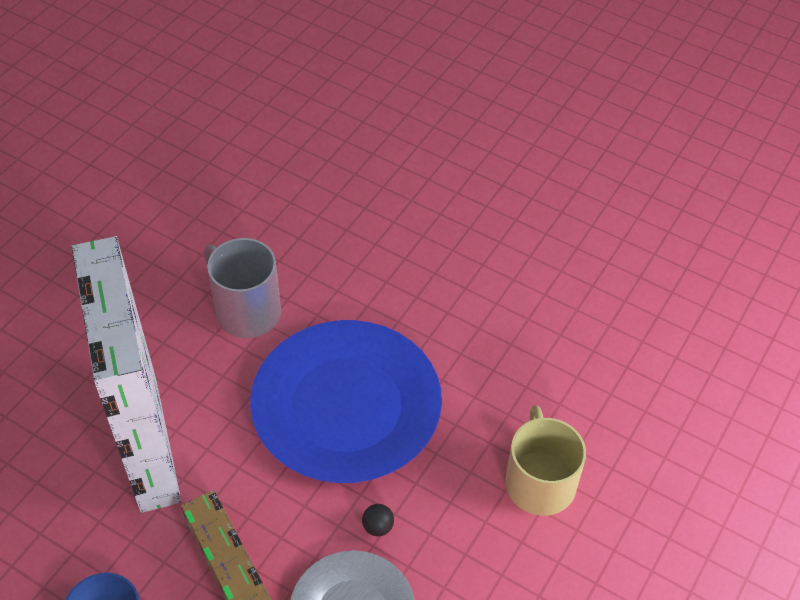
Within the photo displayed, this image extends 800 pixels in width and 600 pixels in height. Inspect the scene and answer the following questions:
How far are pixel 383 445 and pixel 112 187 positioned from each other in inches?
24.14

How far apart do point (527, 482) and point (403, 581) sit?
19.0 centimetres

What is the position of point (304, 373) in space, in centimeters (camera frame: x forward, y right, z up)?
(159.8, -12.9, -9.9)

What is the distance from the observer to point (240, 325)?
1.613 m

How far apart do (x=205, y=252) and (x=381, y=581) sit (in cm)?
52.0

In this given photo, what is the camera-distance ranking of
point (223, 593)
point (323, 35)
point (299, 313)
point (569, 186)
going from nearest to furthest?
point (223, 593)
point (299, 313)
point (569, 186)
point (323, 35)

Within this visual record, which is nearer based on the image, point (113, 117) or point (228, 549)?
point (228, 549)

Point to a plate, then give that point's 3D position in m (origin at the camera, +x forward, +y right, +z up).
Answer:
[346,401], at (1.573, -0.071, -0.135)

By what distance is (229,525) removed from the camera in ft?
4.678

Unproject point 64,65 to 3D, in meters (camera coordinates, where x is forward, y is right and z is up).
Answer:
(1.961, -0.557, 0.389)

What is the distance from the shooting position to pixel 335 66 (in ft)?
6.462

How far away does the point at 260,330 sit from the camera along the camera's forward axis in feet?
5.348

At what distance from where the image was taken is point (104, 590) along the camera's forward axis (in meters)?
1.406

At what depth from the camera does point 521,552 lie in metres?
1.452

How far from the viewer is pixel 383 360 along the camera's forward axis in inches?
63.36

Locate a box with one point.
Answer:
(125, 373)

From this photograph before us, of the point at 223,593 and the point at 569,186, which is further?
the point at 569,186

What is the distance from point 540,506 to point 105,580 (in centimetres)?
53.3

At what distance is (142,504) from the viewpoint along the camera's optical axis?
1.460 m
